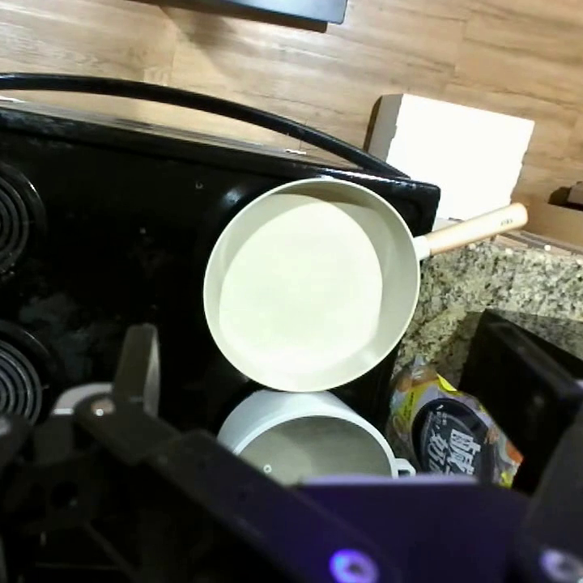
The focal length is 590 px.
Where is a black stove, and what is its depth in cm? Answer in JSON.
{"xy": [36, 219], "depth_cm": 74.7}
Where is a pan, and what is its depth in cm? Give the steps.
Location: (317, 253)
Edge pixels: (282, 185), (410, 319)
Size in the image = sqrt((410 - 282)^2 + (319 - 185)^2) = 185 px
True size: about 24.9 cm
Distance = focal length * true size / size in the image = 590 * 24.9 / 185 = 79.4 cm
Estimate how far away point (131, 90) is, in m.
0.801
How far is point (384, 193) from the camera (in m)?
0.797
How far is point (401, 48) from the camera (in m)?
1.661
